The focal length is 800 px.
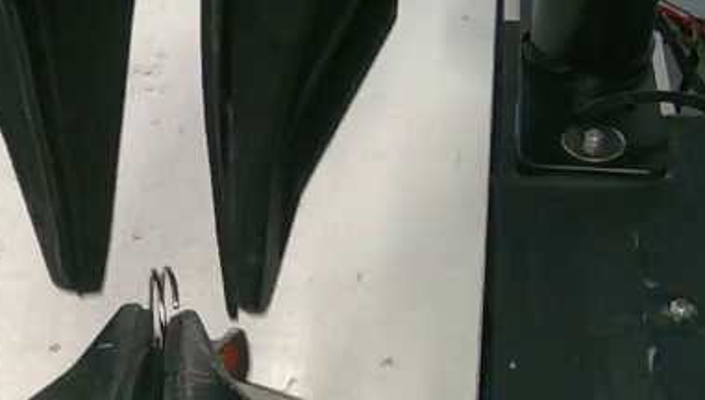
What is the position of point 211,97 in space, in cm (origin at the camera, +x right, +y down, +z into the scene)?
(-2.6, -1.9, 14.4)

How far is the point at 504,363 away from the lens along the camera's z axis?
357 millimetres

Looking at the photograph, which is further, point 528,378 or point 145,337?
point 528,378

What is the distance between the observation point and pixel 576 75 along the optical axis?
47.5 centimetres

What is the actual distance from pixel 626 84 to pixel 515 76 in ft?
0.193

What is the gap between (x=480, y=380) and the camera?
0.355 meters

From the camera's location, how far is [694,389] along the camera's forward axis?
13.69 inches

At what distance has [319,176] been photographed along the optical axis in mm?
445

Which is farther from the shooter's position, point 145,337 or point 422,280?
point 422,280

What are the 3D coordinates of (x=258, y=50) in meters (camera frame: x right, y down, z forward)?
(-0.016, -0.025, 0.138)

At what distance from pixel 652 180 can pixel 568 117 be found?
55 millimetres

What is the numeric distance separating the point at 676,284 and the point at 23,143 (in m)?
0.315

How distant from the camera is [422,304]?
381 millimetres

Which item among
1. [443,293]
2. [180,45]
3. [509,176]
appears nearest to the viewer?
[443,293]

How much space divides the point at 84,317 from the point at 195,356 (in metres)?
0.291

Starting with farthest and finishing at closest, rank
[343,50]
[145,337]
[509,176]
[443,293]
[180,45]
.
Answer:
[180,45], [509,176], [443,293], [343,50], [145,337]

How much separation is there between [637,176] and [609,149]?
0.021 meters

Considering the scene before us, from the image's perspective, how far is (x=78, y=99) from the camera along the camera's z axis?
0.158m

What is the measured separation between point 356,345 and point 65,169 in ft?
0.753

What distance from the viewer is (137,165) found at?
457mm

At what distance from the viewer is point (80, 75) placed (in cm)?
16.0

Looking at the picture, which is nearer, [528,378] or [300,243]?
[528,378]

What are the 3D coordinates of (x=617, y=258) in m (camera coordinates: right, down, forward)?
(0.118, 0.027, 0.397)
